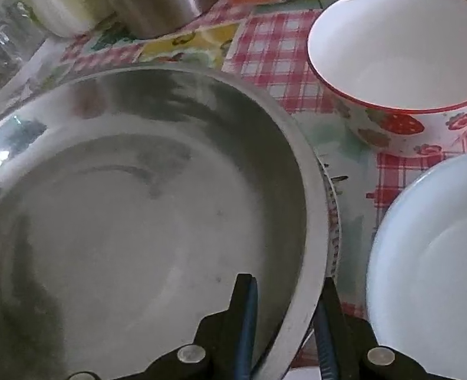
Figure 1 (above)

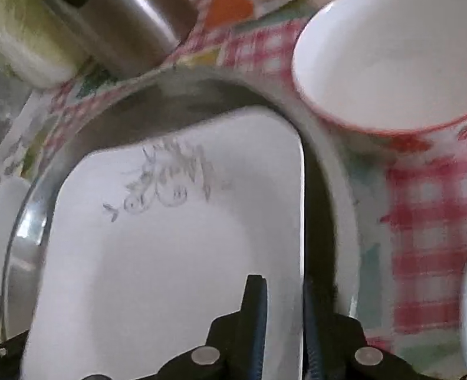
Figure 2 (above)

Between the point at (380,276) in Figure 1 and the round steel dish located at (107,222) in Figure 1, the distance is 140 millimetres.
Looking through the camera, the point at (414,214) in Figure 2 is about 173 millimetres away.
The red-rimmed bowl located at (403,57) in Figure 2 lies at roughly 192 millimetres from the camera.
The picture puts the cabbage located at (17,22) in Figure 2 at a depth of 338 millimetres.
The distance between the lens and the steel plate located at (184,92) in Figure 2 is 205 millimetres.
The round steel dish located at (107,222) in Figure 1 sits 190 millimetres from the camera.
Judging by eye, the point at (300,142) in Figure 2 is 151 millimetres from the camera.
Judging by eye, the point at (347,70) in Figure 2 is 197 millimetres from the camera.
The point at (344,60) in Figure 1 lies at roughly 202 millimetres from the camera.
